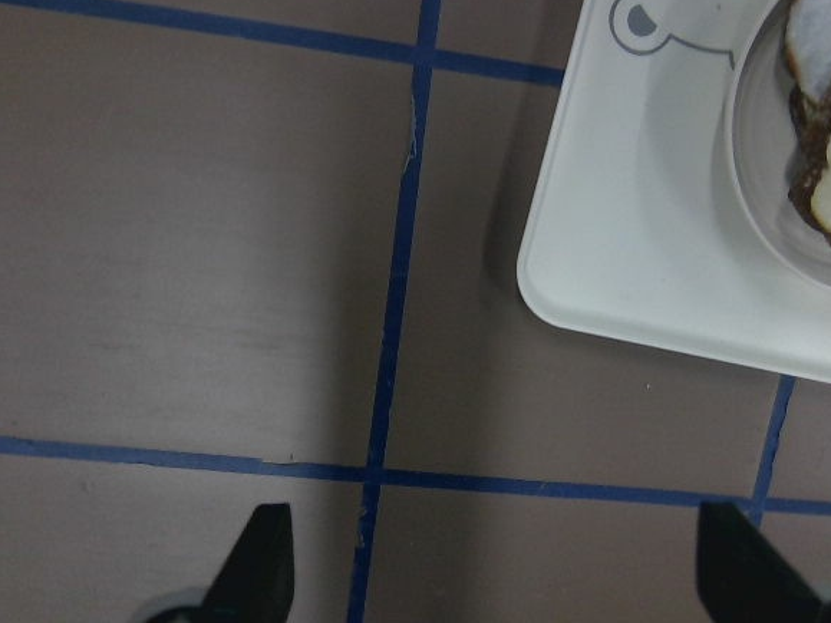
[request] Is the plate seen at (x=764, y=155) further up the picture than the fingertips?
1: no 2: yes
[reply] 2: yes
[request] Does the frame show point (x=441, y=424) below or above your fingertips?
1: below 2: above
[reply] 2: above
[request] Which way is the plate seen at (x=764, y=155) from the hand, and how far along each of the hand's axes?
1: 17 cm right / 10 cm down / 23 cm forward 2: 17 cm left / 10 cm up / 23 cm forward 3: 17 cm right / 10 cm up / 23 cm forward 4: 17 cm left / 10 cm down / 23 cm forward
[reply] 3: 17 cm right / 10 cm up / 23 cm forward
